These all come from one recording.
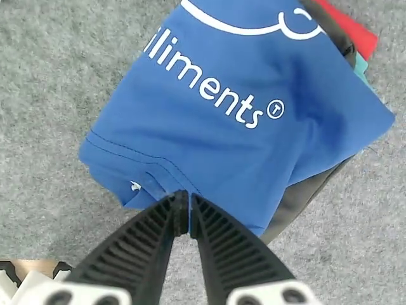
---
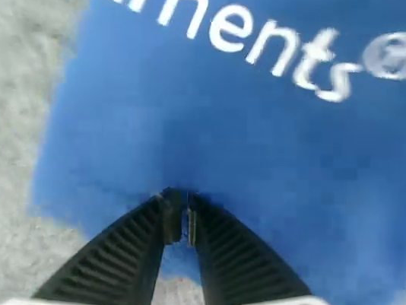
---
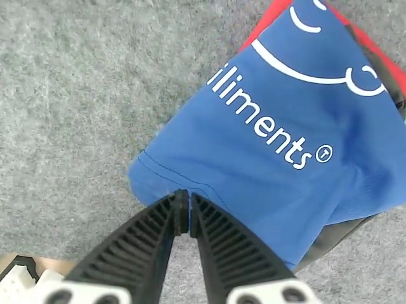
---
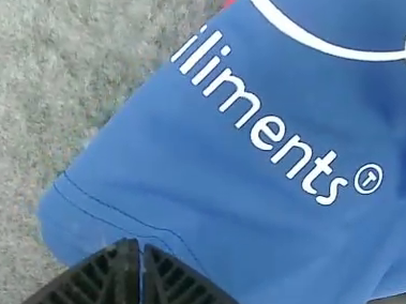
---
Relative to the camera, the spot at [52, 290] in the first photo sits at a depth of 72 mm.
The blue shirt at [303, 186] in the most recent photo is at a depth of 192 mm.
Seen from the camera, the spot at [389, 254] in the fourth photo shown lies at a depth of 202 mm.
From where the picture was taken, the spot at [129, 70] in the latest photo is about 237 mm away.
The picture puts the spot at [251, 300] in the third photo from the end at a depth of 82 mm.
